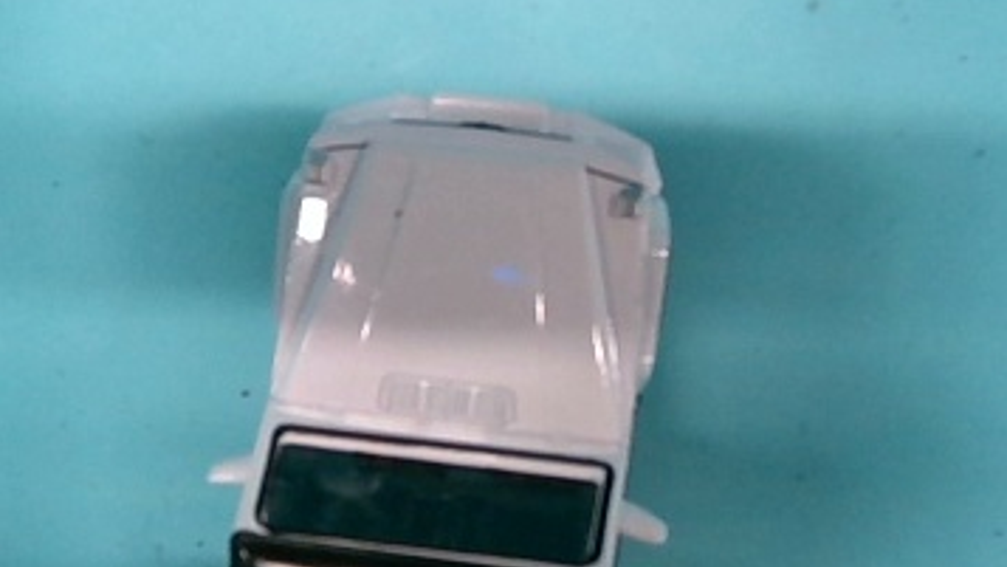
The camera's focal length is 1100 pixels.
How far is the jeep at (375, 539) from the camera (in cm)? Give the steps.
Actual size ≈ 4.5 cm
Edges: (234, 537), (617, 545)
Apparent size = √((617 − 234)² + (545 − 537)²) = 383 px
Depth = focal length × actual size / apparent size = 1100 × 4.5 / 383 = 12.9 cm
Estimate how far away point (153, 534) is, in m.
0.191
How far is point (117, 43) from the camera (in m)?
0.167
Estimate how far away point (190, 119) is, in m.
0.171
